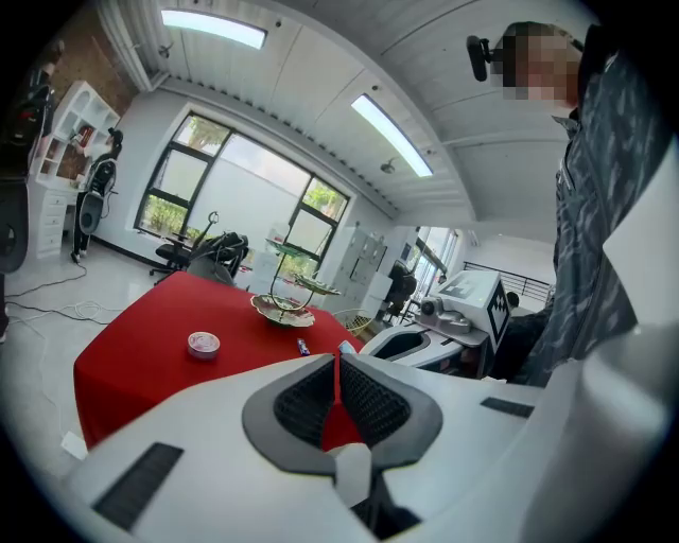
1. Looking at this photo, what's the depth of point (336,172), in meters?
2.73m
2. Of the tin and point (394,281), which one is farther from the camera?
point (394,281)
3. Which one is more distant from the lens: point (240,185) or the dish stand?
point (240,185)
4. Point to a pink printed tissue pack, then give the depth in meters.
I can't see the pink printed tissue pack here.
